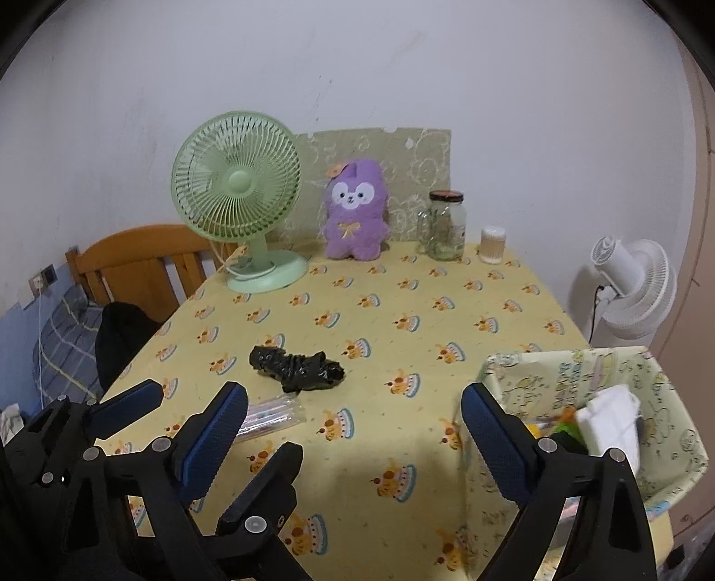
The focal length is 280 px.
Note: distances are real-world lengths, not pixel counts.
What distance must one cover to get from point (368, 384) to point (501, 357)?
16.2 cm

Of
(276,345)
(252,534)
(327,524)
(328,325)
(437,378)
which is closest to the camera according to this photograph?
(252,534)

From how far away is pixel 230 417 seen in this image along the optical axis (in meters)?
0.09

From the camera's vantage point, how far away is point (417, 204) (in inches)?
25.52

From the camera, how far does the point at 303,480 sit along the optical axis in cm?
20.2

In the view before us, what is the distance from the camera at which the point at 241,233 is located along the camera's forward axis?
436 millimetres

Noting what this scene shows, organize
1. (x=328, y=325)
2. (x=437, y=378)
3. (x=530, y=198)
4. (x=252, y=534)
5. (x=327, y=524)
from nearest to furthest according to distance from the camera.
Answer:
1. (x=252, y=534)
2. (x=327, y=524)
3. (x=437, y=378)
4. (x=328, y=325)
5. (x=530, y=198)

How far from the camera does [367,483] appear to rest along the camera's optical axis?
0.20m

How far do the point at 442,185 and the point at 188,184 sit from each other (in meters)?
0.54

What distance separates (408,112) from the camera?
21.30 inches

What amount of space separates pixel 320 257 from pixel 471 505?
0.57m

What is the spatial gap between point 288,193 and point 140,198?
630mm

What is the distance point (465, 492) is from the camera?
17.8 centimetres

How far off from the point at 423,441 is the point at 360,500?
0.08 m

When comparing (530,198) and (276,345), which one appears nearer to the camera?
(276,345)

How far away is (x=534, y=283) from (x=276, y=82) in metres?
0.72

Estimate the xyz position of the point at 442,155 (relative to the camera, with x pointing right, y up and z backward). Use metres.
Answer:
(0.198, 0.317, -0.583)

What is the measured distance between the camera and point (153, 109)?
52.9 cm

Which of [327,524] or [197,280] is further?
[197,280]

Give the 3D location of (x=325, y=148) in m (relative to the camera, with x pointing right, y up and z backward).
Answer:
(-0.073, 0.335, -0.599)

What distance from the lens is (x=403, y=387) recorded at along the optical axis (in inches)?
11.60

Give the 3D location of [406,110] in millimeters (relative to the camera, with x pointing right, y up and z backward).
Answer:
(111, 411, -539)

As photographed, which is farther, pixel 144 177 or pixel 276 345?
pixel 144 177
